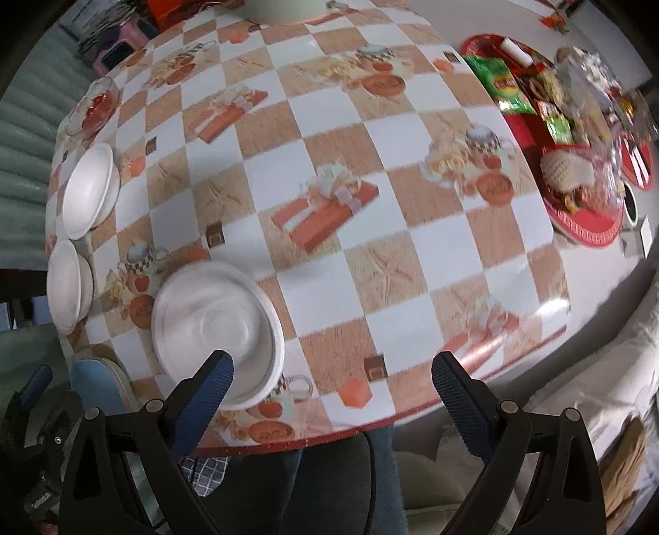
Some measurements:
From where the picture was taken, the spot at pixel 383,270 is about 24.8cm away.
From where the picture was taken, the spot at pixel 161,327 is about 22.1cm away.
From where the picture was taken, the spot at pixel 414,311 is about 24.7cm away.
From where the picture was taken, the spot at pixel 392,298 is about 24.8cm away.
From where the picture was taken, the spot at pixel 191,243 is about 25.3cm away.
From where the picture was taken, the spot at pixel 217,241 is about 25.2cm away.
